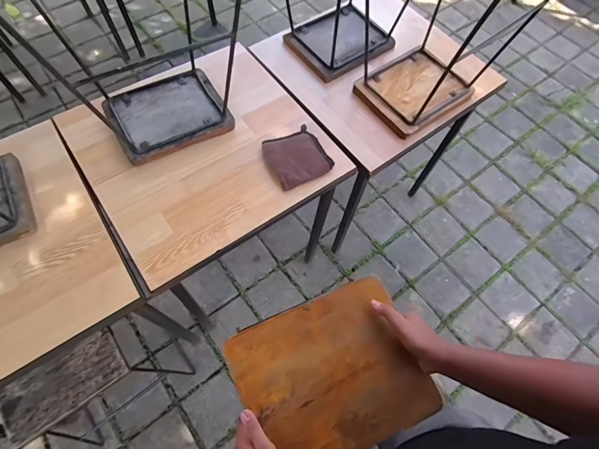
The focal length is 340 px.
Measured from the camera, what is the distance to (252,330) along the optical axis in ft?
1.964

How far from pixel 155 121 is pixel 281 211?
1.408 ft

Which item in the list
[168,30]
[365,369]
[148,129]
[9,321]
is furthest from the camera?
[168,30]

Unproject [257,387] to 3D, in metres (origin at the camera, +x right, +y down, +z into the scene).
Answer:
(-0.068, 0.268, 0.565)

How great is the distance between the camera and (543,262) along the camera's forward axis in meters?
1.696

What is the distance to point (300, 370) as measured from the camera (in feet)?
1.903

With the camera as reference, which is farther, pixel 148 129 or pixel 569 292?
pixel 569 292

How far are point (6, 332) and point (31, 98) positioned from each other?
1.830 metres

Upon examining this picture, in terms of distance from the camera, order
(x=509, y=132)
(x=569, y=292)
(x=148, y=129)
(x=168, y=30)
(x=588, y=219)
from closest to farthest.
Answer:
(x=148, y=129), (x=569, y=292), (x=588, y=219), (x=509, y=132), (x=168, y=30)

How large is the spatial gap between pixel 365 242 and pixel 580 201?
4.073ft

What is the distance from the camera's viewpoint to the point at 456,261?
1675 millimetres

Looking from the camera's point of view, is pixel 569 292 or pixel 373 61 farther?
pixel 569 292

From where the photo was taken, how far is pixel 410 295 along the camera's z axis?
158.9cm

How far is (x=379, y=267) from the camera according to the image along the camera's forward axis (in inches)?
64.17

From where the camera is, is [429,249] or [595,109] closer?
[429,249]

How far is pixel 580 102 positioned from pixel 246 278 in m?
2.357

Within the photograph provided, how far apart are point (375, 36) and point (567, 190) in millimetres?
1505

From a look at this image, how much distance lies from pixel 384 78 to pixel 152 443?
1508 millimetres

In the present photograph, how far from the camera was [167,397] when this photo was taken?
1.338m

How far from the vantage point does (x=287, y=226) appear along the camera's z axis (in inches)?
66.63

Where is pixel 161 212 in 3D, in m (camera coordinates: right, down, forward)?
(-0.335, -0.029, 0.837)

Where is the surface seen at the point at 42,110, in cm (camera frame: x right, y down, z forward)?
(-150.7, -66.9, 201.9)

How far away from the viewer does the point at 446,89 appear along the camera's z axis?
103.3 cm
